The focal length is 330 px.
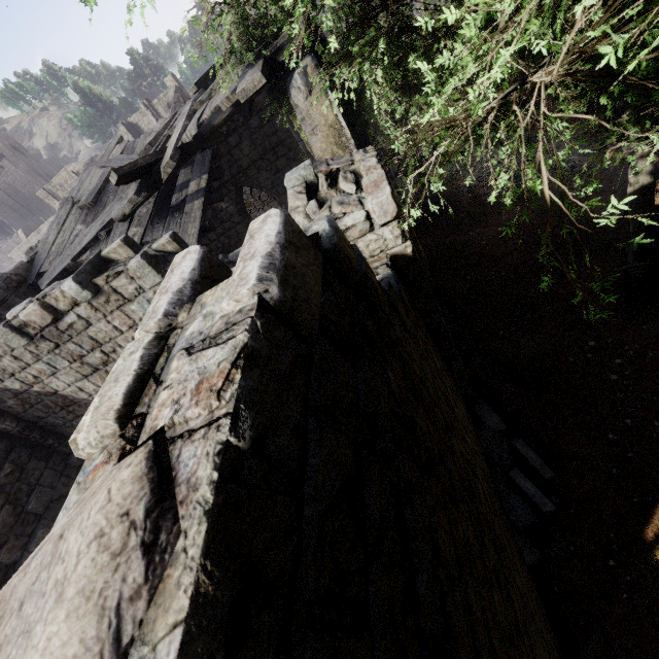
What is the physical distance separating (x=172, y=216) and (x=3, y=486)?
7412 mm

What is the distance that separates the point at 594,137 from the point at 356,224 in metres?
14.0

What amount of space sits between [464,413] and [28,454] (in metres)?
10.1

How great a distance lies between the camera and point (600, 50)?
1225 mm

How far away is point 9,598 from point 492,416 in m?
7.74

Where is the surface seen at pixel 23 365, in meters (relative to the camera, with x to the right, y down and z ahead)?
(-6.02, 0.70, 6.47)

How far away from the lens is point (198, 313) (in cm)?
136

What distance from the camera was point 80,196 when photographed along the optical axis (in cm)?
1098

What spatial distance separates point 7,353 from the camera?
6.23m

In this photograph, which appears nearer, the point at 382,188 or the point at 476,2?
the point at 476,2

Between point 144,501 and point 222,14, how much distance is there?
422cm

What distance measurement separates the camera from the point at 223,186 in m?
13.6

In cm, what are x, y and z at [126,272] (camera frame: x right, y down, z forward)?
(-311, -87, 504)

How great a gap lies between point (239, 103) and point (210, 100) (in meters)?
1.43

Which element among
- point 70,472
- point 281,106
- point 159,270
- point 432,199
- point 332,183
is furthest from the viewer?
point 432,199

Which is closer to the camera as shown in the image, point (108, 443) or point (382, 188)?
point (108, 443)

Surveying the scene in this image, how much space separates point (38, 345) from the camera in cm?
610

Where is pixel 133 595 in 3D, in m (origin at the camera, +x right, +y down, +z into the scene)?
(-0.37, 0.51, 0.63)

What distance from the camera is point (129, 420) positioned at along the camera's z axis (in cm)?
111

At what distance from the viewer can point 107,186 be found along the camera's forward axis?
1091cm

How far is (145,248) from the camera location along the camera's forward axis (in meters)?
5.27

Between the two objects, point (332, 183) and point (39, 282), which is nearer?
point (332, 183)

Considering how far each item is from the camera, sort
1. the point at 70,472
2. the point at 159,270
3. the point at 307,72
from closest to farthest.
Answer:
the point at 159,270 → the point at 307,72 → the point at 70,472
